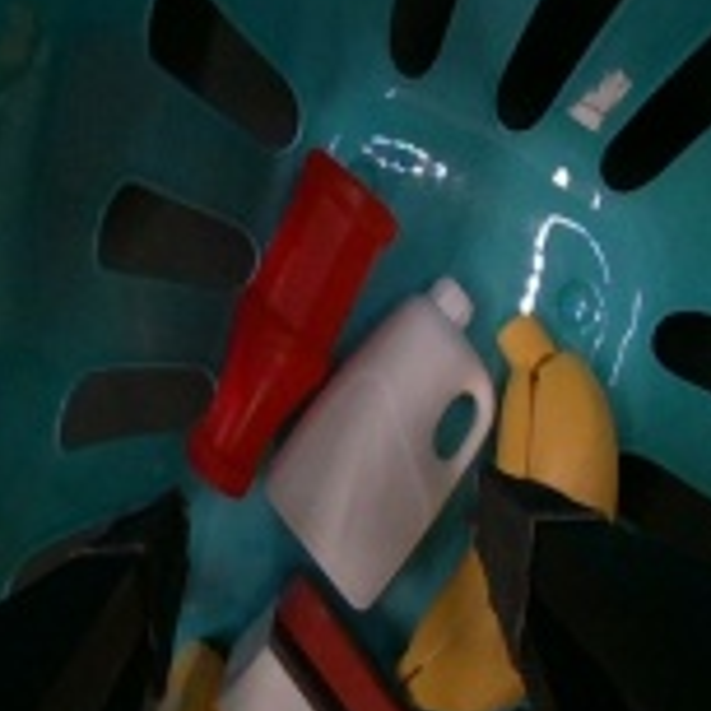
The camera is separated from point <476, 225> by 8.8 inches.
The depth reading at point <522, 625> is 5.0 inches.
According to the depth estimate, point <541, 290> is 8.8 inches from the camera.
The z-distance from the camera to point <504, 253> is 8.8 inches.
